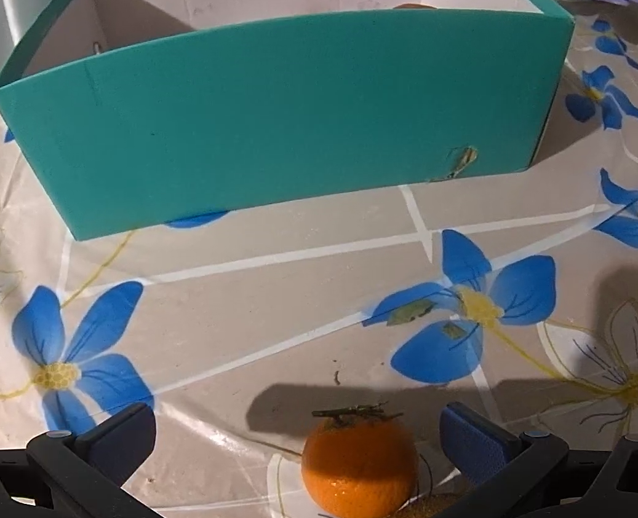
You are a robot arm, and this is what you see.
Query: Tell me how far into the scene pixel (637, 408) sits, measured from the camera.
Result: Close to 17.4 cm.
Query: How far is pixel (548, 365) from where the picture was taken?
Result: It's 19.1 cm away.
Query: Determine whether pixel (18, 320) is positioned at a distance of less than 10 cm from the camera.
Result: no
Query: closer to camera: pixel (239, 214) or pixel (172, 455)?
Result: Going with pixel (172, 455).
